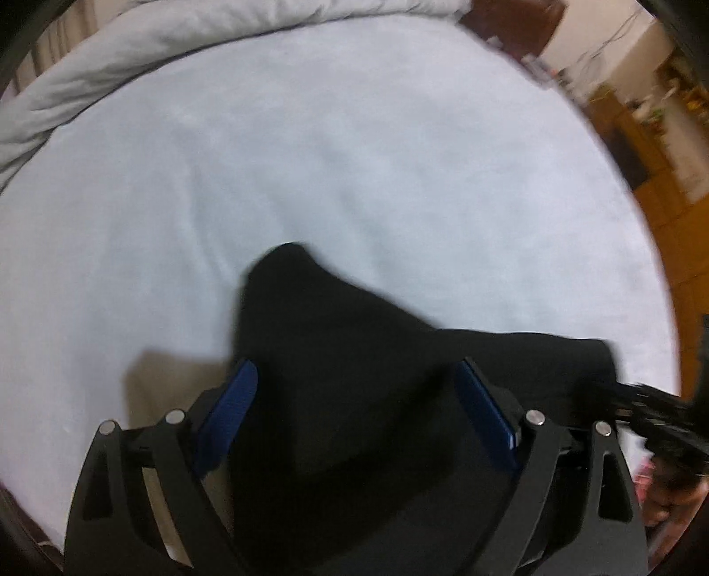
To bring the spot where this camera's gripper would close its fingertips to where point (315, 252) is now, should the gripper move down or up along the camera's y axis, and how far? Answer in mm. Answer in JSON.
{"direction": "up", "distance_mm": 71}

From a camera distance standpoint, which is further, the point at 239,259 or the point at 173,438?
the point at 239,259

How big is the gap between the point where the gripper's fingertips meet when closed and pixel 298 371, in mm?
28

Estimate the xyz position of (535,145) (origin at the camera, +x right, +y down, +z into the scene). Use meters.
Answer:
(0.400, -0.334, 0.433)

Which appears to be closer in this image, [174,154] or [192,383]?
[192,383]

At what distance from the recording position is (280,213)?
0.721 ft

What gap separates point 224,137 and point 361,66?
32.4 cm

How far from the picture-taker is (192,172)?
0.691 feet

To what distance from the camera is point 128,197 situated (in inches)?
7.22

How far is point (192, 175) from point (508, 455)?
29.9 cm

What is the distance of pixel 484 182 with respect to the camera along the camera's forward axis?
0.318 metres

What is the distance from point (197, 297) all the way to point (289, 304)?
82mm

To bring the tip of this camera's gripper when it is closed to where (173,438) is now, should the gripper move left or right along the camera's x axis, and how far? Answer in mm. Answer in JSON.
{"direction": "left", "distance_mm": 54}

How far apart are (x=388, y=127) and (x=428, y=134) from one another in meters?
0.063

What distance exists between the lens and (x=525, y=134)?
440 mm

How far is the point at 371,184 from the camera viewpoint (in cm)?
25.8

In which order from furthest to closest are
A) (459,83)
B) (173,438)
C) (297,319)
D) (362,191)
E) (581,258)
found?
(459,83), (581,258), (362,191), (297,319), (173,438)

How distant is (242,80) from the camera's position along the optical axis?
27.9cm

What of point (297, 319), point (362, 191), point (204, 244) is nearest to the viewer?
point (297, 319)

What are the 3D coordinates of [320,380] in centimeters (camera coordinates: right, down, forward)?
(-1.7, 4.1, 13.0)

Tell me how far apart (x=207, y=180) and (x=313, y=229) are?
0.379 ft

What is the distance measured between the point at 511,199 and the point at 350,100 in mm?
266

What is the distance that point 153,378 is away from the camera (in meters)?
0.149

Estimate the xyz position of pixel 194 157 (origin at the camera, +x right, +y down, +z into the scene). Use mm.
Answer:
(-161, -142, 217)

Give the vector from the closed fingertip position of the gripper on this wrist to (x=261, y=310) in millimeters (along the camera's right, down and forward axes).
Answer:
(-54, -27, 24)

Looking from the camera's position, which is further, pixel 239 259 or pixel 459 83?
pixel 459 83

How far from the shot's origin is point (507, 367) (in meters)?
0.136
